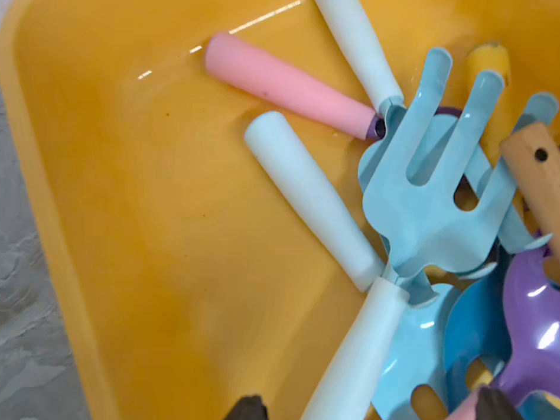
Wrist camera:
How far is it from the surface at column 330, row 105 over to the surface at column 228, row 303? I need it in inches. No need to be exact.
4 inches.
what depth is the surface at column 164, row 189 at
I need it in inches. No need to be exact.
9 inches.
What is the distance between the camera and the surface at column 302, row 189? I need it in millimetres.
194 millimetres.
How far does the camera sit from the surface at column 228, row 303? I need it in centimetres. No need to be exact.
20 centimetres.
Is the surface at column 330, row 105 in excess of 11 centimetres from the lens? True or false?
True.
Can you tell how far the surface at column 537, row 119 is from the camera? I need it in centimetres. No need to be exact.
15 centimetres.
